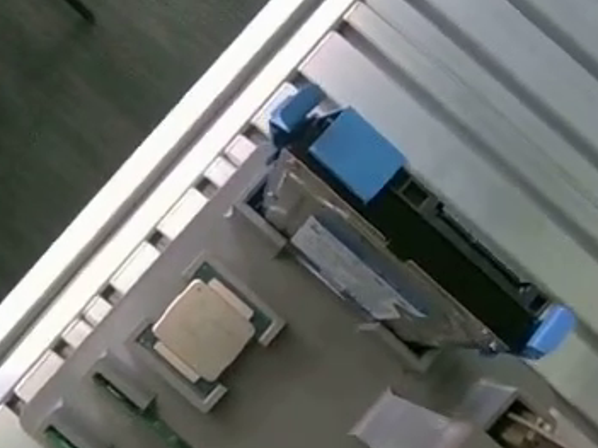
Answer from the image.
Does the surface at (275, 14) appear closer to the camera than the surface at (251, 222) in this picture? Return a boolean. false
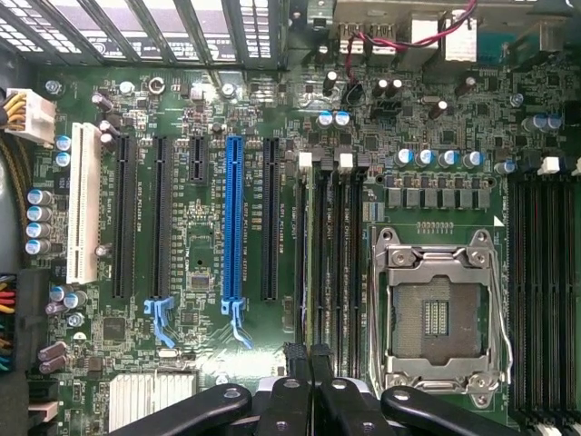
Does the surface at (432, 84) appear closer to the camera than the surface at (161, 15) in this picture? Return a boolean. false
